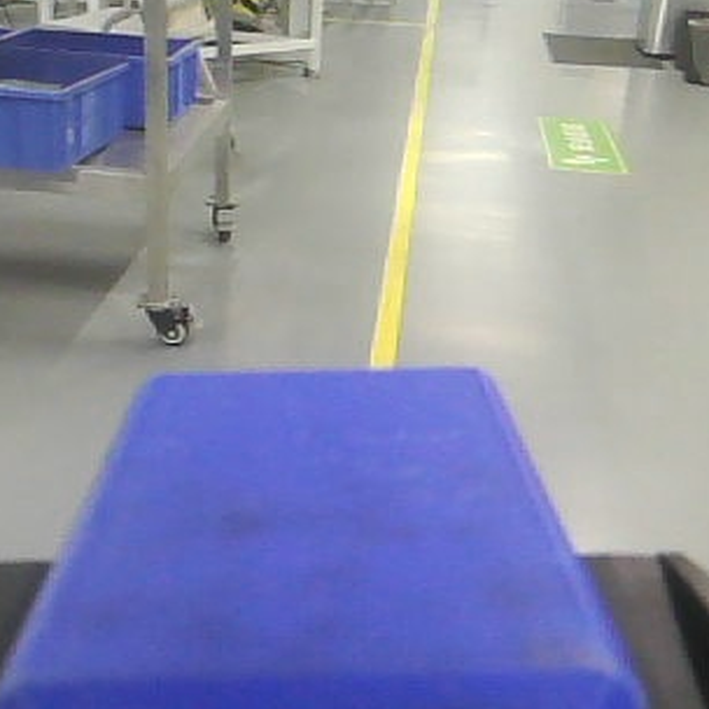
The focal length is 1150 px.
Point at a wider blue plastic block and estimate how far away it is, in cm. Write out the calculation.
Location: (318, 679)
Endpoints: (17, 644), (621, 644)
Size in the image = 621 − 17 = 604 px
True size ≈ 4.0 cm
Distance from the camera = focal length × true size ÷ size in the image = 1150 × 4.0 ÷ 604 = 7.6 cm
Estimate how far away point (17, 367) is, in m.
2.343
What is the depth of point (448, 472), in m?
0.104
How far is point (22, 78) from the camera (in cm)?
260.7
